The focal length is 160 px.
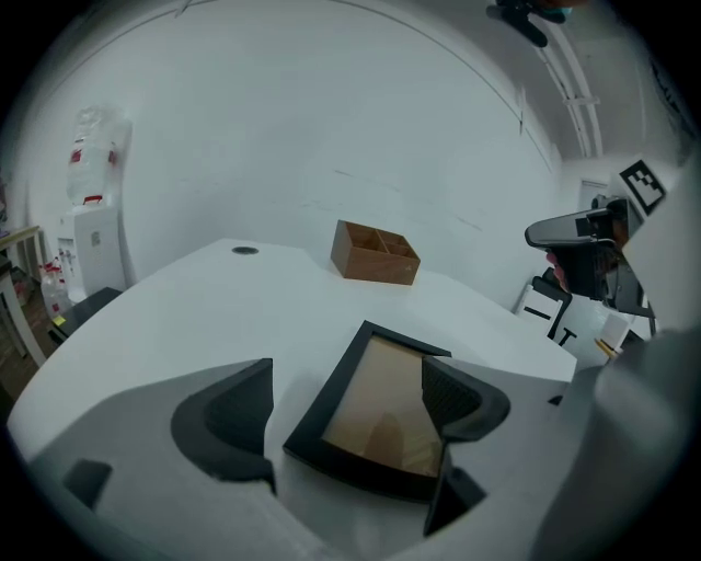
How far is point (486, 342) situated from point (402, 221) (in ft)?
2.167

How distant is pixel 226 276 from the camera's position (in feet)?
0.825

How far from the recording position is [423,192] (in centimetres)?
74.3

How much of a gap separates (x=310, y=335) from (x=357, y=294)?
14.3 cm

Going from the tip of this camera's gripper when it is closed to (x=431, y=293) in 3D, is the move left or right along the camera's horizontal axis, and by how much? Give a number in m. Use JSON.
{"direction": "right", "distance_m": 0.213}

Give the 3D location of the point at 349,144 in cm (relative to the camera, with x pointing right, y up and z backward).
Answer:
(-0.6, 56.7, -58.3)

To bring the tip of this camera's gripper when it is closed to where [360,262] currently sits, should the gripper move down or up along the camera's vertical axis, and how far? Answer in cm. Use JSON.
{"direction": "up", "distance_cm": 8.9}

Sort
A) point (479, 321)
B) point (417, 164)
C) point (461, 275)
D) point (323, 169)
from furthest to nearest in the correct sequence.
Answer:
1. point (461, 275)
2. point (417, 164)
3. point (323, 169)
4. point (479, 321)

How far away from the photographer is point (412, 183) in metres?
0.713

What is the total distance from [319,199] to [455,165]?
0.768 m

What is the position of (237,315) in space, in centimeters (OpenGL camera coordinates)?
(-14.6, -4.7, -18.4)

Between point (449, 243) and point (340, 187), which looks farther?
point (449, 243)

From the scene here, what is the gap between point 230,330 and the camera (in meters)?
0.162

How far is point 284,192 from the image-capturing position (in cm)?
60.1

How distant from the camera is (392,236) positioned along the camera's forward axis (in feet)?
1.589

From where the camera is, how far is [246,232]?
62.2 centimetres

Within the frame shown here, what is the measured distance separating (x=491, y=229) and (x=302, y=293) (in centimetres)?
133.6

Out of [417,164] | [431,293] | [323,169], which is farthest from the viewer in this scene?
[417,164]

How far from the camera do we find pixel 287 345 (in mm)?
171

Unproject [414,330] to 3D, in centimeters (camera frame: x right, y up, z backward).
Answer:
(10.3, -8.4, -25.3)

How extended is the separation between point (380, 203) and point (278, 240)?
486 millimetres

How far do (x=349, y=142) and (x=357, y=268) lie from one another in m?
0.593

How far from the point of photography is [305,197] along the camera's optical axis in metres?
0.631

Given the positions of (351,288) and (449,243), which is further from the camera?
(449,243)

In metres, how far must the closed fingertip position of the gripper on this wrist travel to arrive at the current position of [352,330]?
0.115

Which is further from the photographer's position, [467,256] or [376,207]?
[467,256]

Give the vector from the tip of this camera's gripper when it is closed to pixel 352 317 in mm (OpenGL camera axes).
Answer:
(-7, -6, -138)
